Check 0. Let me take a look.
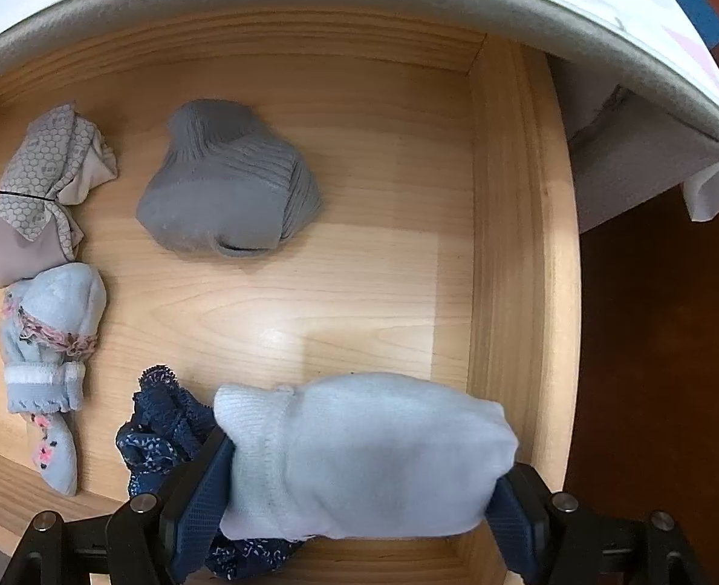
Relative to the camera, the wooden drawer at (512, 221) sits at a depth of 15 centimetres.
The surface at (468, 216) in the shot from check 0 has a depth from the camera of 20 centimetres.
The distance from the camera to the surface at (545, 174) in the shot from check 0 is 12 centimetres.
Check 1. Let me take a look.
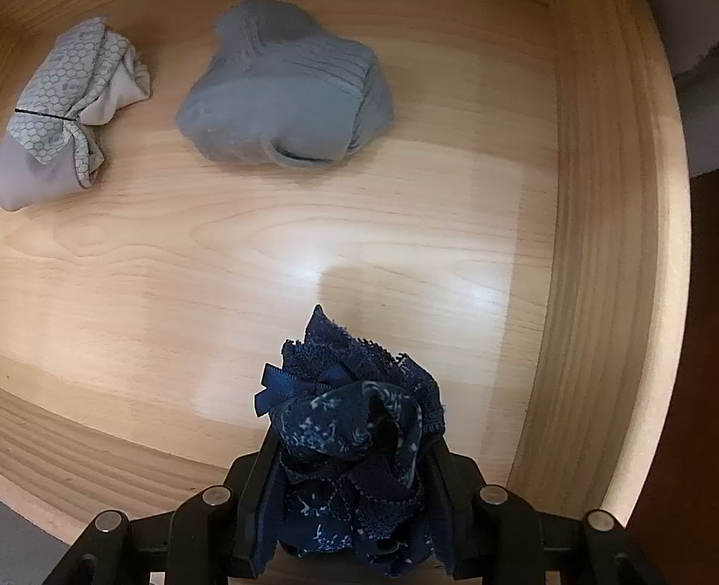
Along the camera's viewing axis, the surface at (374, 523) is 8 centimetres out.
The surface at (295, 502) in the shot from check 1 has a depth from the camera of 8 centimetres.
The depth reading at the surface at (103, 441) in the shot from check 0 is 16 centimetres.
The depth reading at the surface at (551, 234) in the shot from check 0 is 12 centimetres.
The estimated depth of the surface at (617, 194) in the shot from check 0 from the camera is 12 centimetres.
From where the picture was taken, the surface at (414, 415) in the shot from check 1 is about 8 centimetres away.
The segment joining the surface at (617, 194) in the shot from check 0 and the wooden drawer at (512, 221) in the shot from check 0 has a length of 5 centimetres.
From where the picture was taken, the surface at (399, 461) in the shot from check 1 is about 8 centimetres away.
